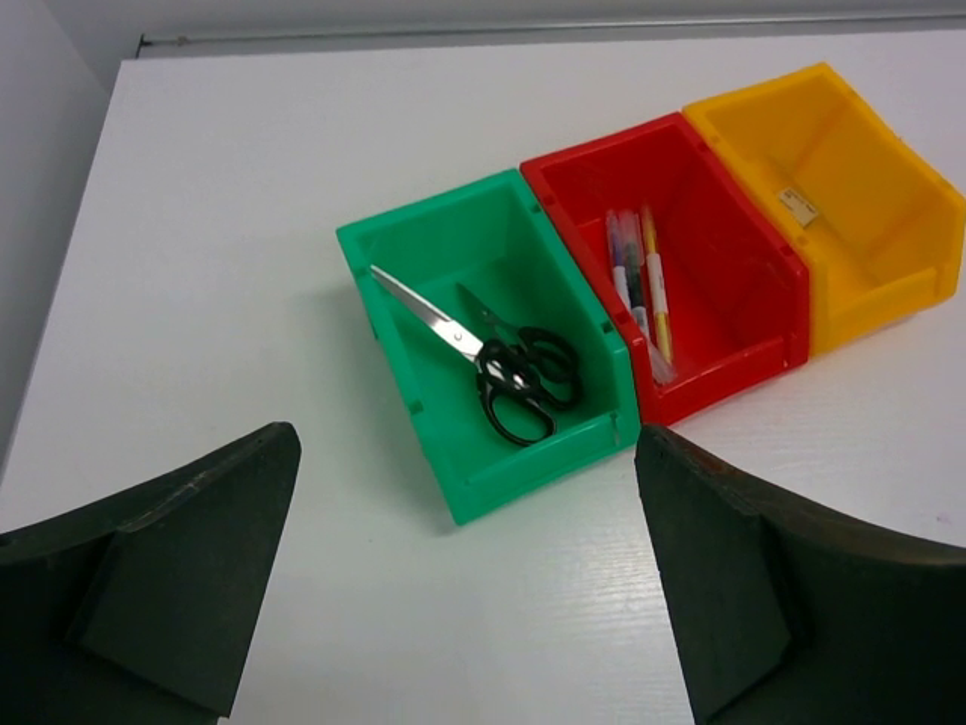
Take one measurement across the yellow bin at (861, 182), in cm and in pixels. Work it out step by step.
Real span ≈ 17.2 cm
Edge pixels: (782, 78), (906, 313)
Span in the image = √((906 − 782)² + (313 − 78)²) = 266 px
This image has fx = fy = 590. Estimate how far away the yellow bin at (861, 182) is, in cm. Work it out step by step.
Depth = focal length × real span / span in the image = 590 × 17.2 / 266 = 38.2 cm
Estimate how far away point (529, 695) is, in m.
0.308
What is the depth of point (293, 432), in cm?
14.9
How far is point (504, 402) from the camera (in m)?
0.362
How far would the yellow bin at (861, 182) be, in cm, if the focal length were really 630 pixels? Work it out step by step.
Depth = focal length × real span / span in the image = 630 × 17.2 / 266 = 40.7 cm
